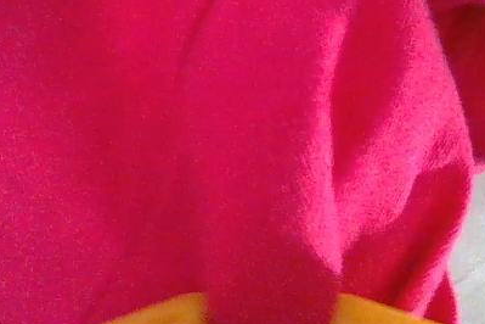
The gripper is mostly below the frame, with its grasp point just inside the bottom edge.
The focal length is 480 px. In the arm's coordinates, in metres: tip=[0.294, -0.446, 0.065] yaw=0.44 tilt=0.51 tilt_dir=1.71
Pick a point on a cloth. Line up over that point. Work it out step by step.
Cloth: at (227, 71)
Where the gripper would land: (264, 317)
Gap right in the image: about -0.006 m
Gap up in the image: about 0.050 m
Image right, in the arm's axes = (cos(yaw), sin(yaw)) = (cos(0.44), sin(0.44)) = (0.905, 0.426)
Image up, in the arm's axes = (-sin(yaw), cos(yaw)) = (-0.426, 0.905)
Move = gap right * image right + gap up * image up = -0.006 * (0.905, 0.426) + 0.050 * (-0.426, 0.905) = (-0.027, 0.043) m
Target = tip + move = (0.294, -0.446) + (-0.027, 0.043) = (0.267, -0.403) m
Length of the move = sqrt((-0.027)^2 + 0.043^2) = 0.051 m
Lined up already (within 0.02 m)? 0.051 >= 0.02, so no
